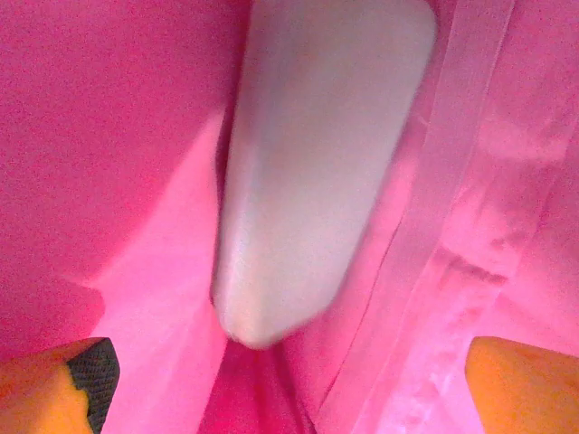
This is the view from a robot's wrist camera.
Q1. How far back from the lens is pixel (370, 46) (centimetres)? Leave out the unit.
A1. 9.7

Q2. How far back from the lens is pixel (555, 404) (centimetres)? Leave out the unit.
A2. 6.4

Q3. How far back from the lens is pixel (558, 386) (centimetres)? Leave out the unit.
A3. 6.5

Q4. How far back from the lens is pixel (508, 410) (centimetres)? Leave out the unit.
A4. 7.7

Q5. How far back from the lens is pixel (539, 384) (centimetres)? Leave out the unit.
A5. 6.8

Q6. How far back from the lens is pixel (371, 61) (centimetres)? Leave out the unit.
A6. 10.0

